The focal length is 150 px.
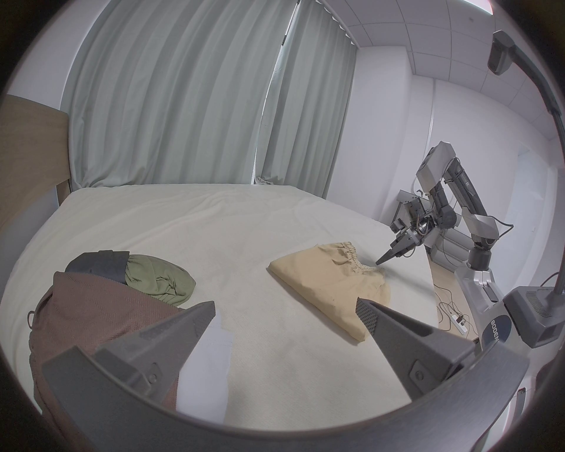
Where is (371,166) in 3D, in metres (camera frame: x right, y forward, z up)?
(1.288, 1.938, 0.868)

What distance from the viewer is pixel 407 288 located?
1.221 feet

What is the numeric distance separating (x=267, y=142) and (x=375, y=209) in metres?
1.792

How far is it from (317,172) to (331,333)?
198.6 cm

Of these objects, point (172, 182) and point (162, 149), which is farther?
point (172, 182)

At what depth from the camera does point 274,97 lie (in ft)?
3.672

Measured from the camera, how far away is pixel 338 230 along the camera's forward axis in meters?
0.703

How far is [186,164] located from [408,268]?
56.39 inches

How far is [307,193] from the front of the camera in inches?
61.83

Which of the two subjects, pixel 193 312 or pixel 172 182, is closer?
pixel 193 312

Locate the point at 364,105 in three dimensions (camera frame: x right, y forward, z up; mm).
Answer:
(1201, 1705, 1774)

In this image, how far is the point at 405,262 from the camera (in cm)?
53.2

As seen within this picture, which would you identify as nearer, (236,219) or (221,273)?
(221,273)

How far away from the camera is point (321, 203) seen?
4.035ft

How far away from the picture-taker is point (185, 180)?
1003 millimetres

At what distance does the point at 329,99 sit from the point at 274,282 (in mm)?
2192

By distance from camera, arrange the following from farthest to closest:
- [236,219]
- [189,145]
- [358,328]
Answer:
[189,145] > [236,219] > [358,328]

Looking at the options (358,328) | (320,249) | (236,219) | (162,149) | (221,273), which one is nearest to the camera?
(358,328)

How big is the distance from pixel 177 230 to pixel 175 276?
0.237 m

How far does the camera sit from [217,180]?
119.0 cm

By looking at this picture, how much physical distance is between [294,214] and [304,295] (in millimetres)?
537

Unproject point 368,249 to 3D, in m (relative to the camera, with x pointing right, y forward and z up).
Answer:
(0.354, 0.571, -0.095)

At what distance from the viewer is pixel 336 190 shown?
2240 mm
